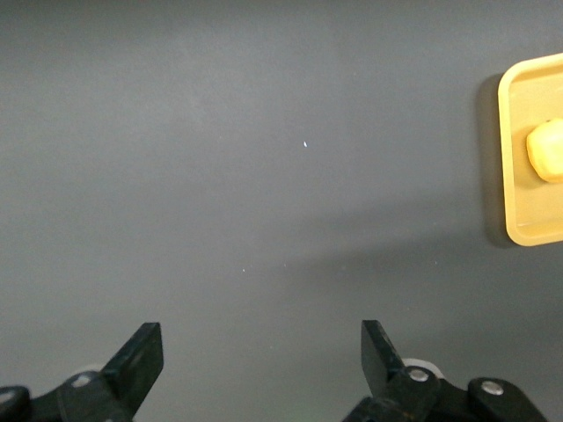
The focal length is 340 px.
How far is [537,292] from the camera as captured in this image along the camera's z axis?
1.830ft

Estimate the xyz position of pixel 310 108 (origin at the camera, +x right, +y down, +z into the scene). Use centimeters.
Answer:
(3.8, -15.4, 49.5)

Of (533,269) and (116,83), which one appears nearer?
(116,83)

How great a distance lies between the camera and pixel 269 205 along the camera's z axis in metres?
0.528

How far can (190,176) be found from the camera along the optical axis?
0.519 metres

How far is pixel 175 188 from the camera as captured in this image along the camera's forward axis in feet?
1.718

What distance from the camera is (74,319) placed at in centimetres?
57.6

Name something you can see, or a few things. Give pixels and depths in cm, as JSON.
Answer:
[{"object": "potato", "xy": [547, 152], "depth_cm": 46.6}]

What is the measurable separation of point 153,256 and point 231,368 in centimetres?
24.0

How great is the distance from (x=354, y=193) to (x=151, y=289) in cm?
36.5

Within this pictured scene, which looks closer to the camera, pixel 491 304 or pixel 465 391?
pixel 465 391

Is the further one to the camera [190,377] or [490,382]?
[190,377]

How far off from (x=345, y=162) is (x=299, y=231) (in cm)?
12.8

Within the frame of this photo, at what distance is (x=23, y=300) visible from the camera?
0.569 m

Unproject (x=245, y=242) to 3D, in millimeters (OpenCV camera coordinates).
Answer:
(-61, 44, 542)

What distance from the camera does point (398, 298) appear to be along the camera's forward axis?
56.2cm

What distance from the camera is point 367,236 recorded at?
0.539 meters

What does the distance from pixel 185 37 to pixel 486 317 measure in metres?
0.645
